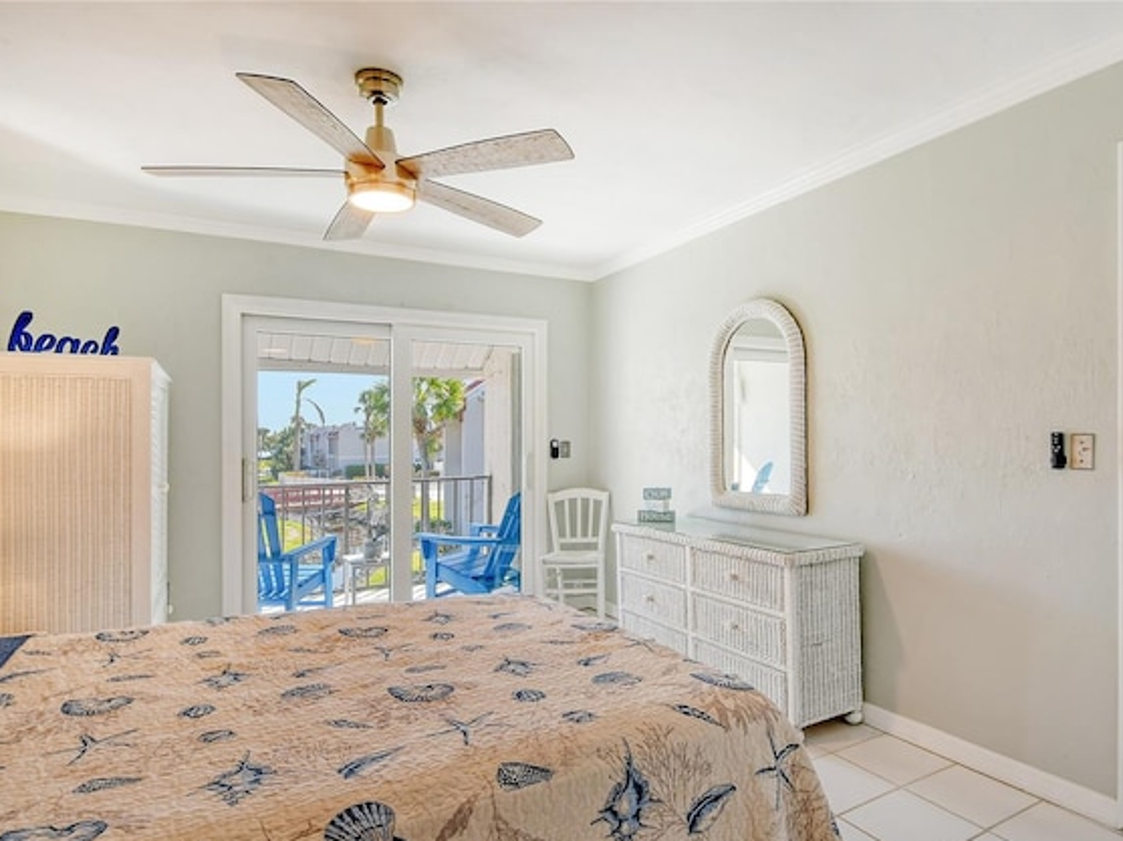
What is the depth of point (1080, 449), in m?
2.240
